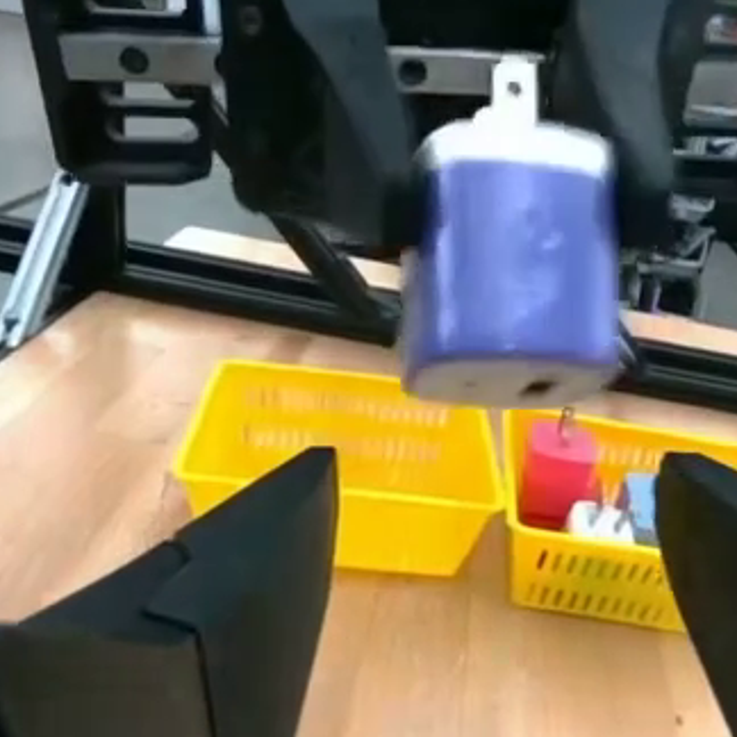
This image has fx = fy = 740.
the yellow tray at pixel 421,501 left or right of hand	Left.
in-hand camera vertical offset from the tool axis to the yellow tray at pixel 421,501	Down: 13cm.
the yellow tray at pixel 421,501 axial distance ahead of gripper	19cm.
